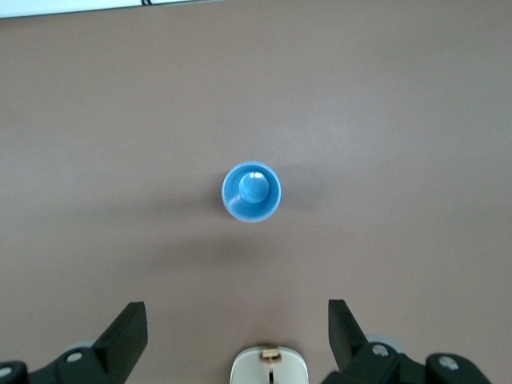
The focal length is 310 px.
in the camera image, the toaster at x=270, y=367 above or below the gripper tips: below
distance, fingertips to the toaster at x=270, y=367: 400 mm
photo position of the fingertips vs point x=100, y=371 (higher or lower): higher
